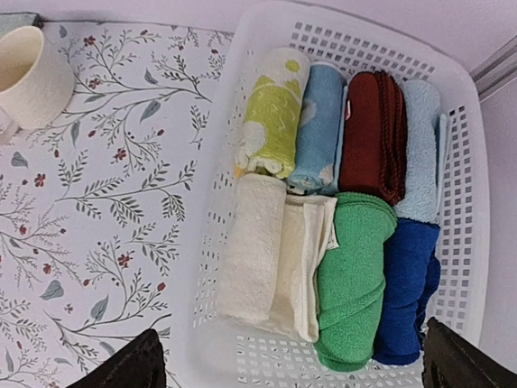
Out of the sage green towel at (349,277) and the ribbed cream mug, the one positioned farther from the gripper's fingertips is the ribbed cream mug.
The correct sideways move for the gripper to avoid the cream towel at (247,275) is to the right.
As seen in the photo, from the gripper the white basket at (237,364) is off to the left.
